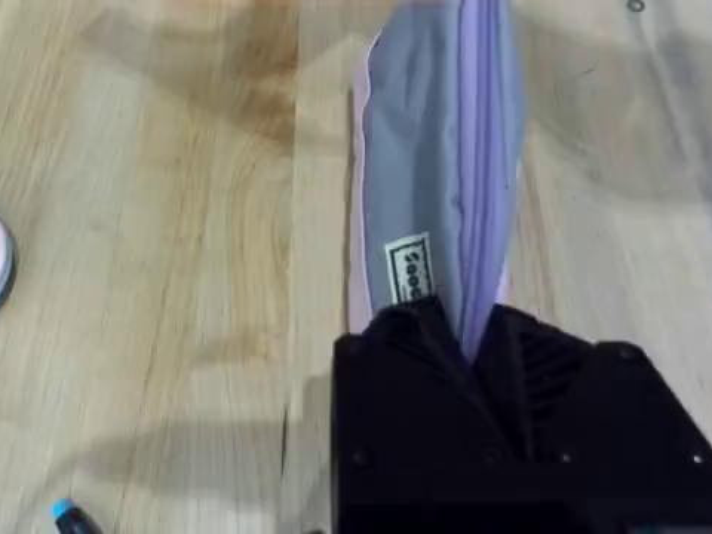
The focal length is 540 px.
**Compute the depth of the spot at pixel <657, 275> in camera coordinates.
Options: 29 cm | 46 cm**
29 cm

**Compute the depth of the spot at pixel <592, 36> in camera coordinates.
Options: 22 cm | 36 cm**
36 cm

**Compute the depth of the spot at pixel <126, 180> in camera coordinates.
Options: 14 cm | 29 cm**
29 cm

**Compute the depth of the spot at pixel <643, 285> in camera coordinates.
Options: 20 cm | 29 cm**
29 cm

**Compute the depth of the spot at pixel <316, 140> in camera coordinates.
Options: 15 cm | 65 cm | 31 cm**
31 cm

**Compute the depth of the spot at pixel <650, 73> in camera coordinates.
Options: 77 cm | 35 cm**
35 cm

